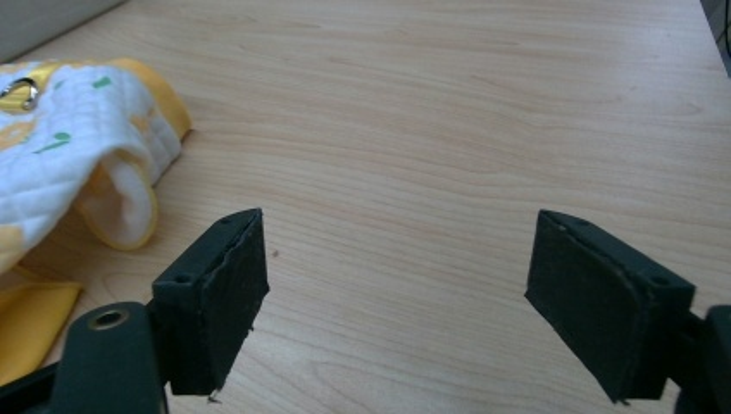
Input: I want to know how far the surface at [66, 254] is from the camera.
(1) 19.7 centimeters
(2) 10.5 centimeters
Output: 1
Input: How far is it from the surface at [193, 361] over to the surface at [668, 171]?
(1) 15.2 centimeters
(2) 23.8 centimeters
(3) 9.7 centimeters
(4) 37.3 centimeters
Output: 2
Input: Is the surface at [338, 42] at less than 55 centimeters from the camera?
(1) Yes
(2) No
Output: 1
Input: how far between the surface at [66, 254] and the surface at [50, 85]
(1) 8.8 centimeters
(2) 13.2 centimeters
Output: 1
